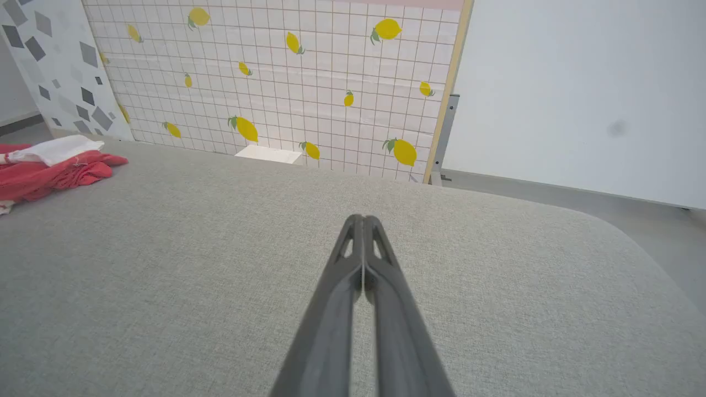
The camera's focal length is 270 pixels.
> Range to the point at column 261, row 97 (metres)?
0.931 m
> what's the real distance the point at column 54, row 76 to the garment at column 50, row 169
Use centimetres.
121.4 cm
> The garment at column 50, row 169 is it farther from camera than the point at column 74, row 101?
no
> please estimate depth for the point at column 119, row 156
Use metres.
0.432 m
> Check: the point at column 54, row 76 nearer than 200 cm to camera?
yes
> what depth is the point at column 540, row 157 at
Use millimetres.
1015 mm
